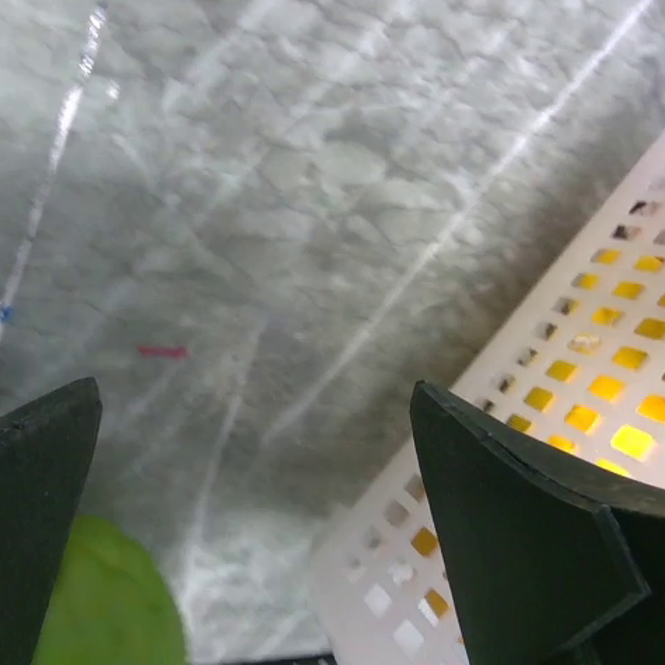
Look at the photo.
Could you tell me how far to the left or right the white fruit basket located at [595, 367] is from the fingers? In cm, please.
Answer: 11.7 cm right, more or less.
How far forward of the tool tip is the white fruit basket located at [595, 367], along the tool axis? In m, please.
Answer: Approx. 0.030 m.
